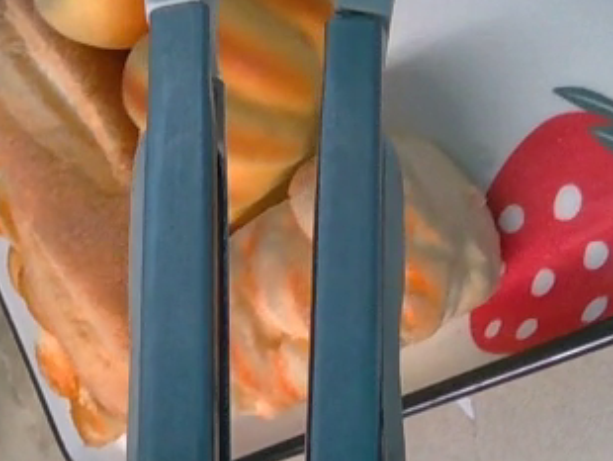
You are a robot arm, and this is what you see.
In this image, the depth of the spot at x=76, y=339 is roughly 28.6 centimetres.
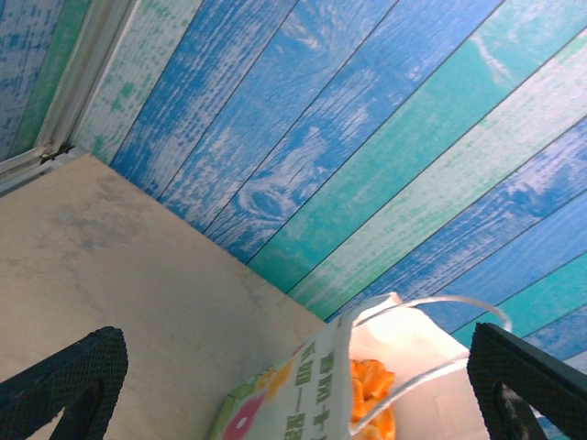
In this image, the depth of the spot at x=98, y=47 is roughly 47.5 centimetres.
